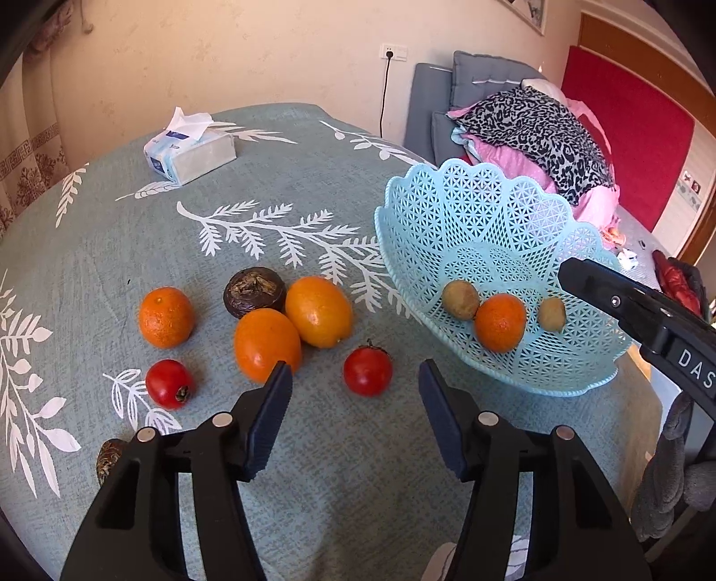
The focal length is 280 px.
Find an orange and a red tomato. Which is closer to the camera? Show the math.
Orange: pixel (319, 309), depth ≈ 14.8 cm
Red tomato: pixel (170, 384), depth ≈ 11.5 cm
Comparison: 11.5 < 14.8
Closer to the camera: red tomato
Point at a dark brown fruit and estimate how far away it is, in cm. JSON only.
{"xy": [257, 287], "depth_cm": 16.2}
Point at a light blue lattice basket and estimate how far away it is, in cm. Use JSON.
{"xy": [456, 221], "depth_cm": 23.4}
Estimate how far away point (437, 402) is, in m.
0.09
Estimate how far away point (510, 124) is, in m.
1.04
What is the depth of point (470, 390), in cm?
15.1
